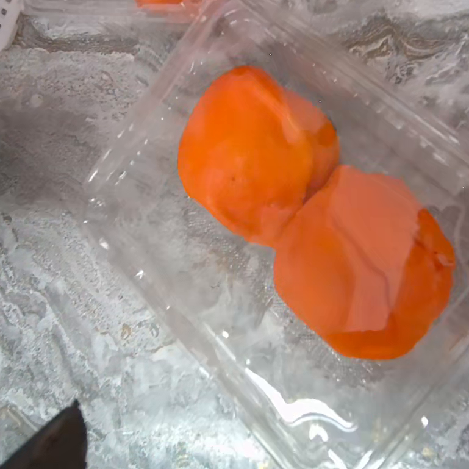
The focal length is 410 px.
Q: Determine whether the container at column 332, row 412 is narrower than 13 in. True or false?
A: True
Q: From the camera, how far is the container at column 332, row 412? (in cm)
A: 21.0 cm
